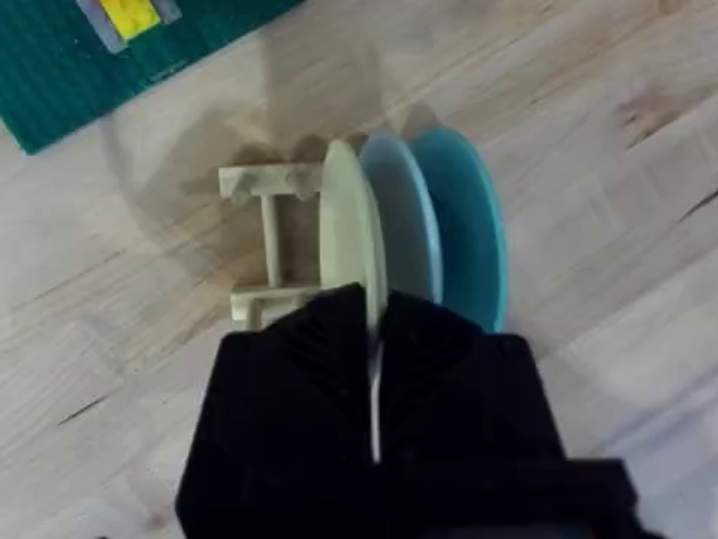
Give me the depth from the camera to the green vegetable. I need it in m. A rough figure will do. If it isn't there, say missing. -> missing
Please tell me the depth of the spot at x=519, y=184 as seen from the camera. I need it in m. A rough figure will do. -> 0.32
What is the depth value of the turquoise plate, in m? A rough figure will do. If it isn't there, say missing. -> 0.21
